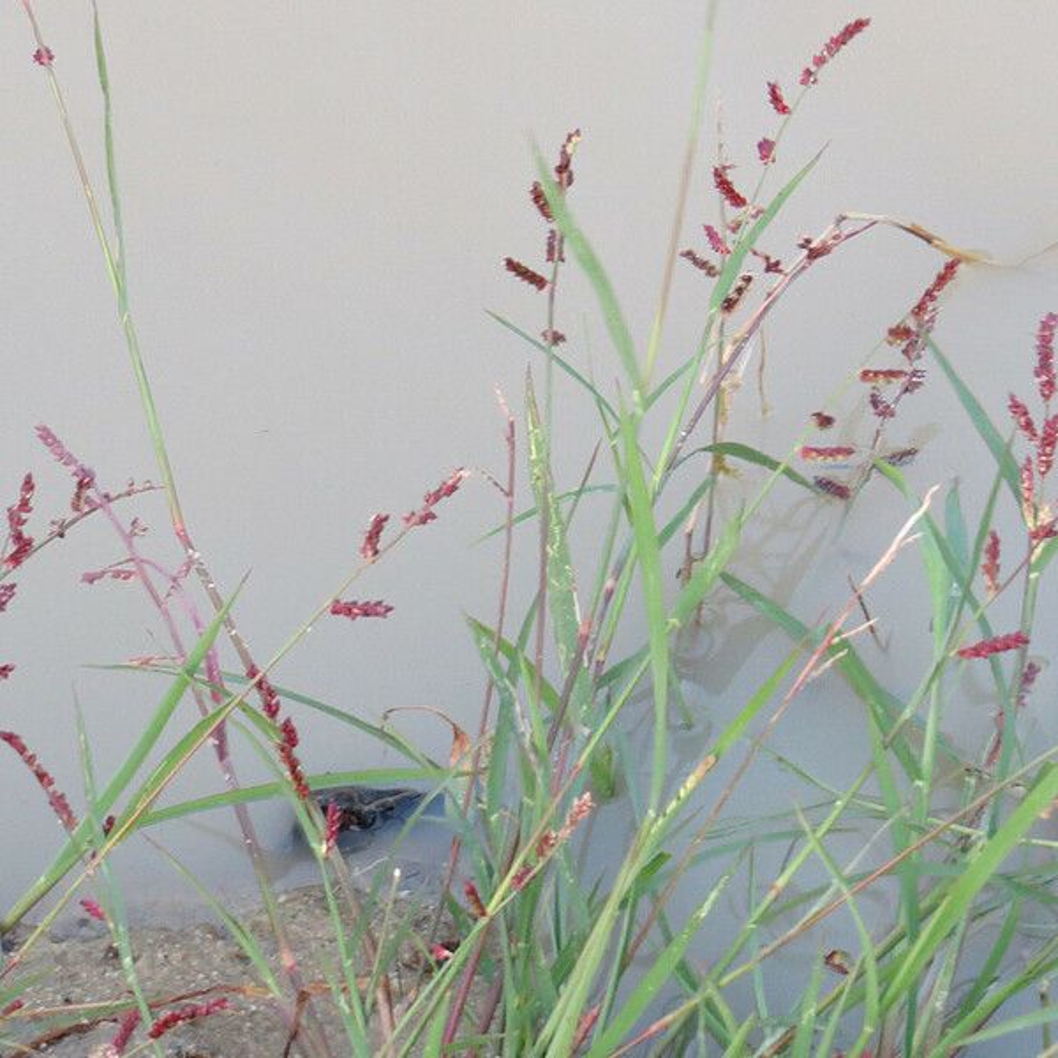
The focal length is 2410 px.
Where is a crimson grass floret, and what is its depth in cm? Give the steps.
Position in the image: (1046, 357)
Edges: (1044, 402), (1048, 312)
Size in pixels = √((1048 - 1044)² + (402 - 312)²) = 90 px
Physical size ≈ 2.3 cm
Distance = focal length × physical size / size in pixels = 2410 × 2.3 / 90 = 61.6 cm
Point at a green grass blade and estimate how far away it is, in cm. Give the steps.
Position in the image: (649, 591)
Edges: (628, 415), (656, 806)
Size in pixels = √((656 - 628)² + (806 - 415)²) = 392 px
Physical size ≈ 8.7 cm
Distance = focal length × physical size / size in pixels = 2410 × 8.7 / 392 = 53.5 cm
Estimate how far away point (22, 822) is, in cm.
78.6
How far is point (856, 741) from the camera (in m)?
0.781
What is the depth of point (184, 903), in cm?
76.9
